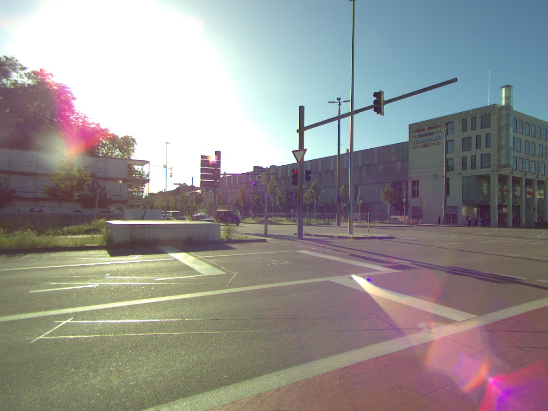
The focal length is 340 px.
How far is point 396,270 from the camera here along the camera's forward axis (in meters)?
7.87

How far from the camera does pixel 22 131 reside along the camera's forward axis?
47.5m

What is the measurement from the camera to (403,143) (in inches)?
2935

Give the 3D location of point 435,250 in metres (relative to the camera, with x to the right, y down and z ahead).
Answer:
(5.77, 1.54, 11.87)

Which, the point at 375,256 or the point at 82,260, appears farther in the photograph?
the point at 375,256

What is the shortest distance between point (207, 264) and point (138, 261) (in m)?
1.84

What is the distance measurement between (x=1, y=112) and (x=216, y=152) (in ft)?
111

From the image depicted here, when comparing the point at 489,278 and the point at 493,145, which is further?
the point at 493,145

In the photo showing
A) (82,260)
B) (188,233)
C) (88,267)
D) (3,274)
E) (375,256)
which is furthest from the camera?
(188,233)

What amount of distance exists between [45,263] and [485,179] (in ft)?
238

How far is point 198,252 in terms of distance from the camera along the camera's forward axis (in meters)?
10.1

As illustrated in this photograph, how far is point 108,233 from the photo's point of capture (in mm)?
12026

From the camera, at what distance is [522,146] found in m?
64.6

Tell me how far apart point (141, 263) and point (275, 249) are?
440 centimetres

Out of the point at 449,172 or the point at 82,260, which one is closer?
the point at 82,260

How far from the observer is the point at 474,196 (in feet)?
203

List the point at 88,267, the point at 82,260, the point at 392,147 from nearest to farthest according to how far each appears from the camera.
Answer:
the point at 88,267, the point at 82,260, the point at 392,147

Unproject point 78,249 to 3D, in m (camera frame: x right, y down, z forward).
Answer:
(-5.95, 1.30, 10.48)

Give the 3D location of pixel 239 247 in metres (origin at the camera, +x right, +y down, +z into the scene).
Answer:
(-1.14, 1.36, 11.36)

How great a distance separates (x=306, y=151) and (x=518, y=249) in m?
9.44

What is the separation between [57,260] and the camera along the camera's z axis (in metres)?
8.61

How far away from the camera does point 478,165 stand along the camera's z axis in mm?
60923

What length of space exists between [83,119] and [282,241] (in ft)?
162
